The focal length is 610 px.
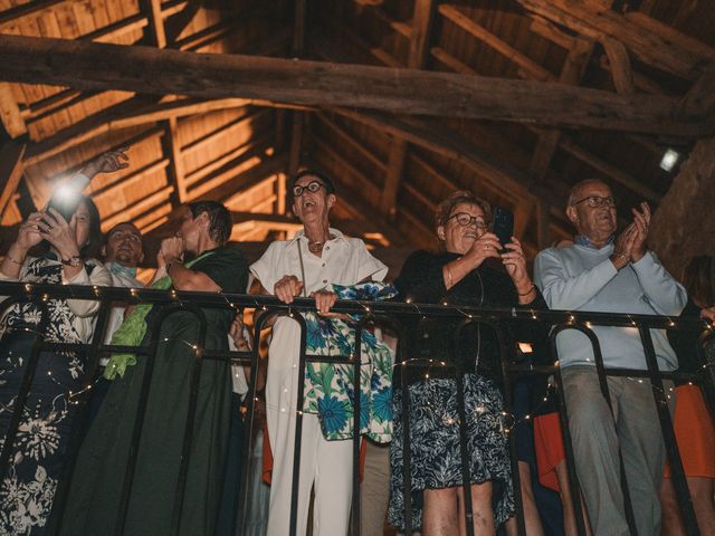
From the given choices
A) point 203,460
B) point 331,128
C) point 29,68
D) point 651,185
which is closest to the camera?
point 203,460

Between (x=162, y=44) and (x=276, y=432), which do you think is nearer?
(x=276, y=432)

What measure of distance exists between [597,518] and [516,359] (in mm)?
614

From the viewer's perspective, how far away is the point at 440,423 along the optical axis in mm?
2031

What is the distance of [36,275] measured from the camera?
2.48 meters

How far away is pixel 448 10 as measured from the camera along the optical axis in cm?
593

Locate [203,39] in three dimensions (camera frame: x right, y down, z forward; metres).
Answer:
(-1.70, -2.53, 6.75)

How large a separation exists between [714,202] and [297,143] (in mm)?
6120

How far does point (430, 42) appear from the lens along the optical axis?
6449mm

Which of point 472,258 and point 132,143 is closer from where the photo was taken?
point 472,258

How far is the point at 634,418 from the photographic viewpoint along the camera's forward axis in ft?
7.34

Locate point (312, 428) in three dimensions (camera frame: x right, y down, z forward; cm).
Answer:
(-16, 56, 214)

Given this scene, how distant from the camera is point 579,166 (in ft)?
20.9

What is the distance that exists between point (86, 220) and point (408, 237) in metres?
7.03

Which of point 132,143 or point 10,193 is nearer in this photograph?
point 10,193

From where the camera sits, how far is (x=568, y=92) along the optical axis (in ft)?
15.8

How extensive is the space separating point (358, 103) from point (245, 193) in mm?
4995

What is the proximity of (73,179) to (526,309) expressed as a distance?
2.03m

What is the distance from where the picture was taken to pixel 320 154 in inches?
378

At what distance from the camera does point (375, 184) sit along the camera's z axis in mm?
9102

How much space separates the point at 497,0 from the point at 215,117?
4.04 m

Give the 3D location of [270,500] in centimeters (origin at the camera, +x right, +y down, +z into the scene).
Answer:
(-28, 76, 199)

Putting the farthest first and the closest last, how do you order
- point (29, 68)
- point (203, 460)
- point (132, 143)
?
1. point (132, 143)
2. point (29, 68)
3. point (203, 460)
